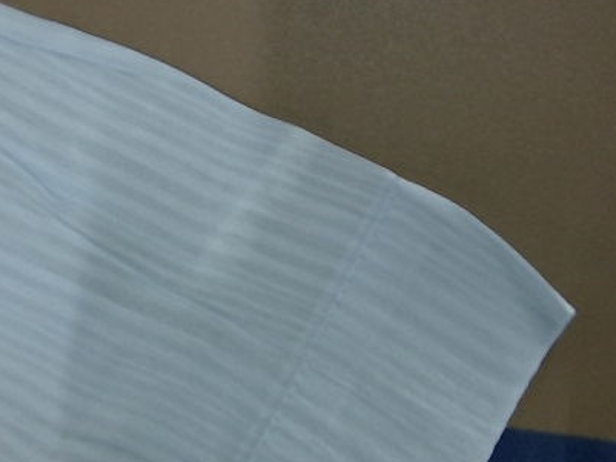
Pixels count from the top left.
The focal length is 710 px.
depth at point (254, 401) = 6.6 inches.
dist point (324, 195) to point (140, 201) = 1.7 inches.
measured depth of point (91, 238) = 6.7 inches.
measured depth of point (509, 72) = 6.5 inches.
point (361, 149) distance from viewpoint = 6.6 inches.
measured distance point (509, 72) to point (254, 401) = 3.9 inches.
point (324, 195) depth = 6.6 inches.
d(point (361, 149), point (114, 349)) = 3.0 inches.
